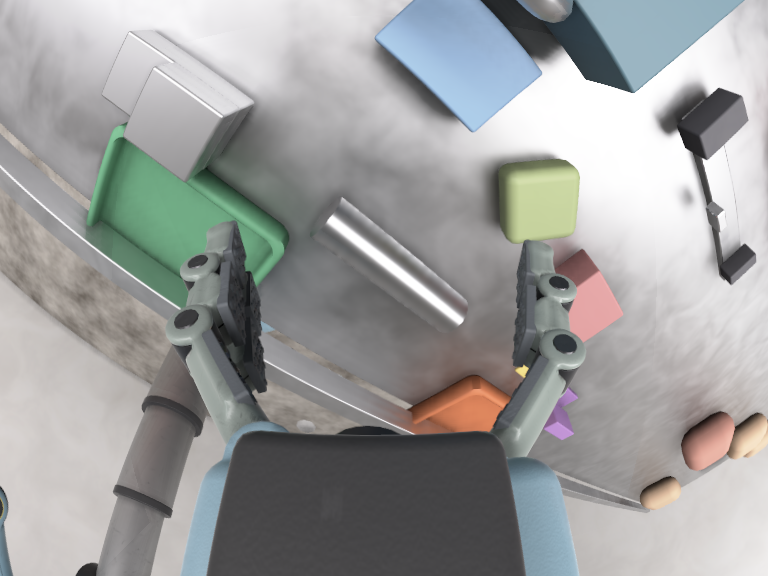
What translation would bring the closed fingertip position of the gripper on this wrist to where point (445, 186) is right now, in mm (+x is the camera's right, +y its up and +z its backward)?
(43, 58, -84)

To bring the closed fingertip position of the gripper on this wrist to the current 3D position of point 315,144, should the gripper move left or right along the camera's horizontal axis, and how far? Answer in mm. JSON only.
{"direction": "left", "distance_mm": 45}

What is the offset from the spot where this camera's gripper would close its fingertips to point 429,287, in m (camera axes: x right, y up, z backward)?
(0.033, -0.012, -0.103)

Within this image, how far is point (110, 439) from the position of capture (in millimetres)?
1467

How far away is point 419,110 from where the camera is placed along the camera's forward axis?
0.646 ft

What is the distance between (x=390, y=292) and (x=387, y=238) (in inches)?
1.56

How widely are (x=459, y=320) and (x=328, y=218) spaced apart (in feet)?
0.417

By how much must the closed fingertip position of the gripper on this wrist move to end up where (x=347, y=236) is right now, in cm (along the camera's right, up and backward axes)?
(-2.3, 2.0, -7.3)

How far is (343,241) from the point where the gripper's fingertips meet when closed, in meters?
0.080

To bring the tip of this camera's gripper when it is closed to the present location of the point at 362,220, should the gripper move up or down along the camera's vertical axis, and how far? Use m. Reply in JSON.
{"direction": "up", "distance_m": 0.032}

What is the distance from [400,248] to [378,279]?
26 millimetres

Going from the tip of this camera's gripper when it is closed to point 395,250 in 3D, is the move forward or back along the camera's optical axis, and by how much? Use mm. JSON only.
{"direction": "forward", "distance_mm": 90}

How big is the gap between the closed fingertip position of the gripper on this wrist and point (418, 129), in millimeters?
109

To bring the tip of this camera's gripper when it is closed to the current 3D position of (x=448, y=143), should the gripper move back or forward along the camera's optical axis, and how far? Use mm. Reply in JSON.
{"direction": "forward", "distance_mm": 65}

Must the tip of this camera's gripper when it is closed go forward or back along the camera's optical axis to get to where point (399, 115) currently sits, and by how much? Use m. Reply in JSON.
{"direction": "forward", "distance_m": 0.054}

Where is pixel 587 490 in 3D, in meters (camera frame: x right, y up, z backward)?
(0.502, -0.499, -0.651)

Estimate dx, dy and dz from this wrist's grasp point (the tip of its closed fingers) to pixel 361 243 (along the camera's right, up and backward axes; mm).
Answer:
(-14, 16, -77)

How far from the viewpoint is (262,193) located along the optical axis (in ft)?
0.763

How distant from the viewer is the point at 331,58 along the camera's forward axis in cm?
17.6

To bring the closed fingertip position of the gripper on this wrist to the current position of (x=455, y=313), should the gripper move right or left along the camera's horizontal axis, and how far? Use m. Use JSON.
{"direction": "right", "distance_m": 0.055}
